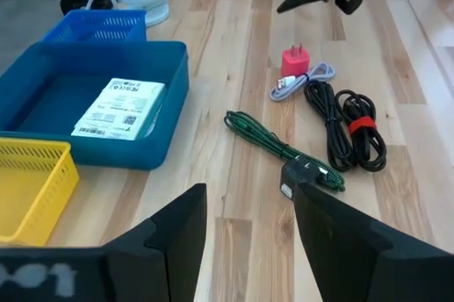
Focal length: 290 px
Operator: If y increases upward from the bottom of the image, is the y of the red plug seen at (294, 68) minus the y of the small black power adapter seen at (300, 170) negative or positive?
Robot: Positive.
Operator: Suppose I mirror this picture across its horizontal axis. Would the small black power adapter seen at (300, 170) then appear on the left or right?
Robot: Right.
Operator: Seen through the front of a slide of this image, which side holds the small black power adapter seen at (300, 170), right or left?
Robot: Right.
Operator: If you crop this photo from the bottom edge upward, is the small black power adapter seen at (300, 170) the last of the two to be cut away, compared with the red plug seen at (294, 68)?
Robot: No.
